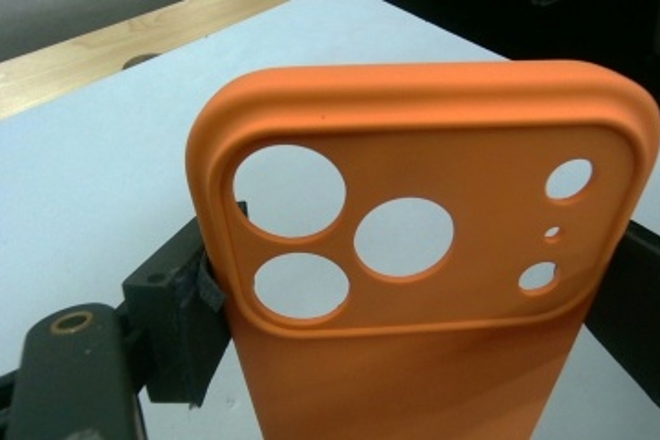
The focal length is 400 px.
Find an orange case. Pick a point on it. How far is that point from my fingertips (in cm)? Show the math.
Where the fingertips would meet: pixel (399, 242), depth ≈ 11.2 cm
Orange case: pixel (429, 362), depth ≈ 8.1 cm
Ahead = object depth - fingertip depth = 8.1 - 11.2 = -3.1 cm
Right of the fingertips ≈ 0.3 cm
Down from the fingertips ≈ 2.3 cm
Total distance = sqrt(ahead^2 + right^2 + down^2) = sqrt((-3.1)^2 + 0.3^2 + 2.3^2) = 3.9 cm
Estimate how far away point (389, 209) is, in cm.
26.6
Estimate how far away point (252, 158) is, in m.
0.278
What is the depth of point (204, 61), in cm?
33.9
